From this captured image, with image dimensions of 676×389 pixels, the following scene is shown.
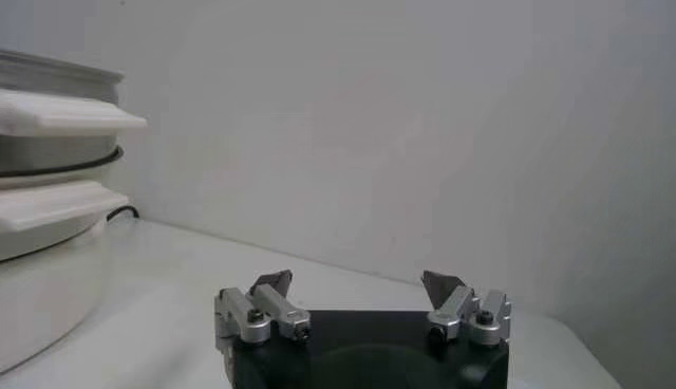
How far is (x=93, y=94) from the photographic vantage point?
25.9 cm

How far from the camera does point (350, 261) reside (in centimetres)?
52.8

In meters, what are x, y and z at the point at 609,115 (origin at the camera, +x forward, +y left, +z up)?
(0.432, -0.334, 0.103)

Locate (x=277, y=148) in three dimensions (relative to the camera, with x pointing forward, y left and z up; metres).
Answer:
(0.518, 0.096, 0.074)

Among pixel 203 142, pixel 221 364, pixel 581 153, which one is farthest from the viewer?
pixel 203 142

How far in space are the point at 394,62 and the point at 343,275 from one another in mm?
303

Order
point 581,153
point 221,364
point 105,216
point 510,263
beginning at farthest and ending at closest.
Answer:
point 510,263, point 581,153, point 105,216, point 221,364

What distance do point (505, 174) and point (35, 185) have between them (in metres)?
0.48

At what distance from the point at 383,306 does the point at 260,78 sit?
0.36 metres

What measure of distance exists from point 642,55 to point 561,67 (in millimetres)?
88

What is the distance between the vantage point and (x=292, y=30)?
0.49m

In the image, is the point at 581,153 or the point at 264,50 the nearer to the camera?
the point at 581,153

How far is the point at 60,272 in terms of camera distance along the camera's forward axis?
268 mm

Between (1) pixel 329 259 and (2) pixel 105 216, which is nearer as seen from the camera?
(2) pixel 105 216

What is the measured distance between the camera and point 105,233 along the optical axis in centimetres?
33.7

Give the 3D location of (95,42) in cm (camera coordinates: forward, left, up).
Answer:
(53.8, 38.2, 24.1)

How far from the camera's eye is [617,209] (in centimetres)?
45.3

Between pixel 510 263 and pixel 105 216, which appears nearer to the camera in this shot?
pixel 105 216

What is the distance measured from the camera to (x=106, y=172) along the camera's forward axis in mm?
291

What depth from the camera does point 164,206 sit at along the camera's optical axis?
0.57 metres

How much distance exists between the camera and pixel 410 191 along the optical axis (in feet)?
1.62

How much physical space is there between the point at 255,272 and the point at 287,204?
114 mm

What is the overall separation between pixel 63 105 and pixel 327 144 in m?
0.33
